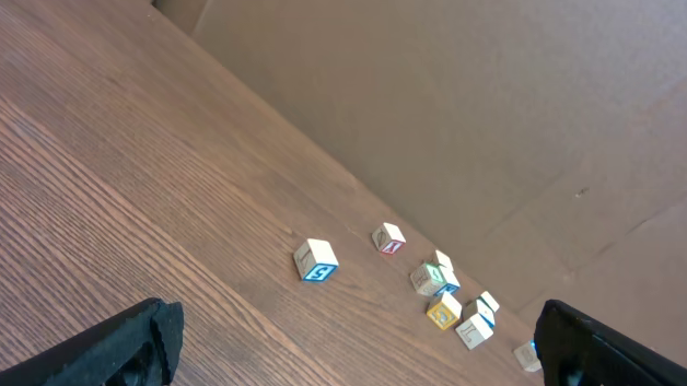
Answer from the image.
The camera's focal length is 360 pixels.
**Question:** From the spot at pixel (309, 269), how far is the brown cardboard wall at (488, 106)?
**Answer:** Somewhere around 398 millimetres.

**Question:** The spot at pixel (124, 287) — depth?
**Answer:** 241 millimetres or so.

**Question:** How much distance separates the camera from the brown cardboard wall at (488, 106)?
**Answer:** Its depth is about 559 millimetres.

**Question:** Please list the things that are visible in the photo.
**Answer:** Letter blocks, wood-grain surface, brown wall, black gripper fingers

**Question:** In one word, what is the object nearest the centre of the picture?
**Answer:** Block

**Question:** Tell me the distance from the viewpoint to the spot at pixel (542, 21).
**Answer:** 503 millimetres.

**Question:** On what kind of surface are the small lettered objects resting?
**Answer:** On a wood-grain surface

